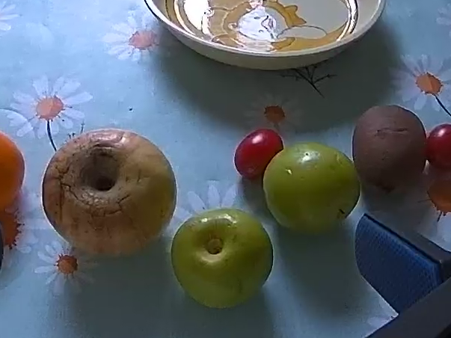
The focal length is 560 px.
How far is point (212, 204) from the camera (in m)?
0.34
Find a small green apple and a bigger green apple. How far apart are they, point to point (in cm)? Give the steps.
Small green apple: pixel (223, 253), depth: about 26.7 cm
Bigger green apple: pixel (310, 182), depth: about 29.4 cm
Offset across the image: about 5.8 cm
Depth offset = 29.4 - 26.7 = 2.7 cm
Straight-line distance = sqrt(offset across the image^2 + depth offset^2) = sqrt(5.8^2 + 2.7^2) = 6.4 cm
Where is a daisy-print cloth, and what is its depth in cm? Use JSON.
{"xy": [81, 57], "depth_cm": 43.6}
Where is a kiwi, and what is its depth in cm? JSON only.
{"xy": [389, 135], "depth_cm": 32.6}
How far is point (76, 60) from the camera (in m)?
0.43
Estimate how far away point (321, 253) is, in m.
0.31
